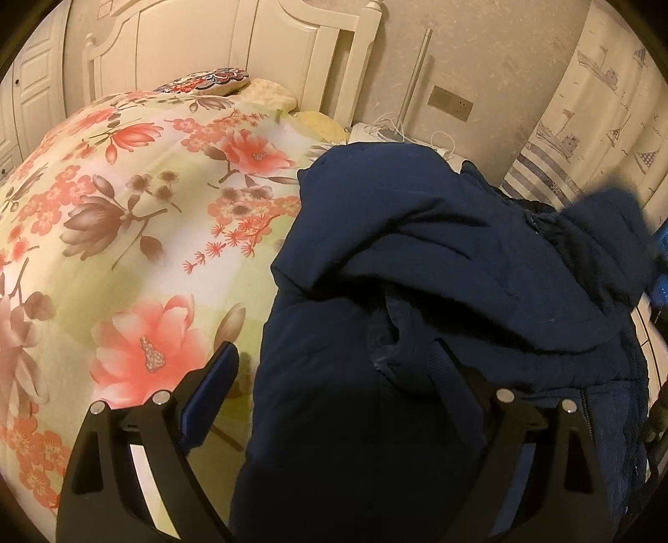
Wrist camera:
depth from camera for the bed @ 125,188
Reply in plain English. Along the camera's viewing axis, the bed @ 125,188 is 5.4 inches out.
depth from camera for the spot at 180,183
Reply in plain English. Along the camera's viewing axis, the spot at 180,183 is 6.7 inches out.
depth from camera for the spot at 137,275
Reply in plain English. Along the camera's viewing axis, the spot at 137,275 is 5.0 inches out.
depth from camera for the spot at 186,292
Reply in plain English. Along the camera's viewing axis, the spot at 186,292 is 5.4 inches out.
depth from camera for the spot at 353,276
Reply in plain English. Along the camera's viewing axis, the spot at 353,276 is 5.0 inches out.
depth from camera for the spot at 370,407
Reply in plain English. Along the camera's viewing axis, the spot at 370,407 is 4.3 inches out.
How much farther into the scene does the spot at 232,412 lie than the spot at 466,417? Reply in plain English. Compared with the spot at 466,417, the spot at 232,412 is farther from the lens by 1.4 inches.
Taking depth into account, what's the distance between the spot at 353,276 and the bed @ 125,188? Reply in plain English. The Euclidean distance from the spot at 353,276 to the bed @ 125,188 measures 7.0 inches.
